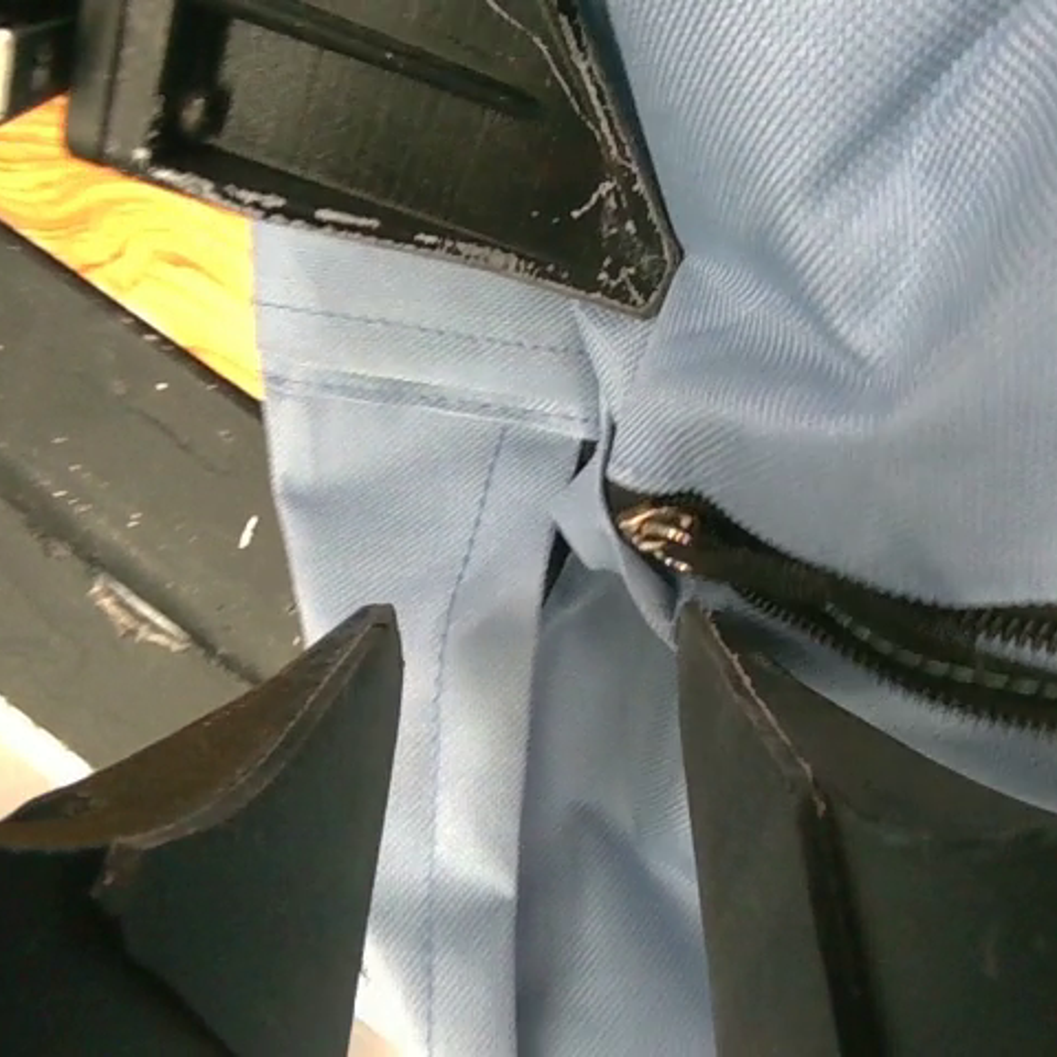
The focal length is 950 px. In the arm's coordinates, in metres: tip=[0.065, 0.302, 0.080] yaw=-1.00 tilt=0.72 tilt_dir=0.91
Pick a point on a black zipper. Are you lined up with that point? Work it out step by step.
Black zipper: at (1042, 644)
Going straight down, the gripper lands at: (550, 587)
Gap right in the image ≈ 0.080 m
Gap up in the image ≈ 0.002 m
Image right, in the arm's axes = (cos(yaw), sin(yaw)) = (cos(-1.00), sin(-1.00)) = (0.540, -0.841)
Image up, in the arm's axes = (-sin(yaw), cos(yaw)) = (0.841, 0.540)
Move = gap right * image right + gap up * image up = 0.080 * (0.540, -0.841) + 0.002 * (0.841, 0.540) = (0.045, -0.066) m
Goal = tip + move = (0.065, 0.302) + (0.045, -0.066) = (0.110, 0.236) m
Distance to move = sqrt(0.045^2 + (-0.066)^2) = 0.080 m
Lined up (within 0.02 m)? 0.080 >= 0.02, so no
